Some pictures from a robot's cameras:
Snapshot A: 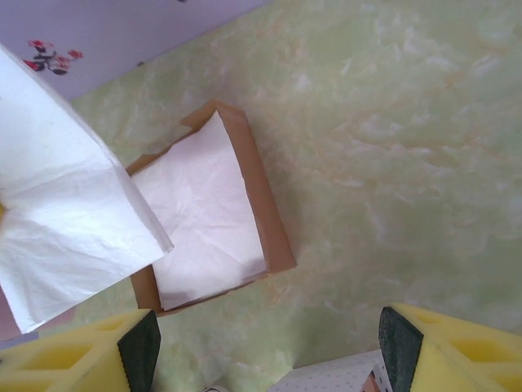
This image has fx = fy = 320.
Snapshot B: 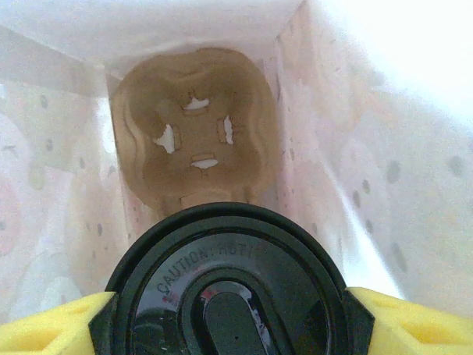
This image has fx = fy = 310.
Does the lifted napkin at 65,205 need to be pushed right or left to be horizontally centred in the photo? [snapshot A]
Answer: Right
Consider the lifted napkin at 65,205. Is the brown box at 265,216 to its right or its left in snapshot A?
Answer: Right
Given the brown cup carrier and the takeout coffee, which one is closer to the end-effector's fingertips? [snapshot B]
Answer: The takeout coffee
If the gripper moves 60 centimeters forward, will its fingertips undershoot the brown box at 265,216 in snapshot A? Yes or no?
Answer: No
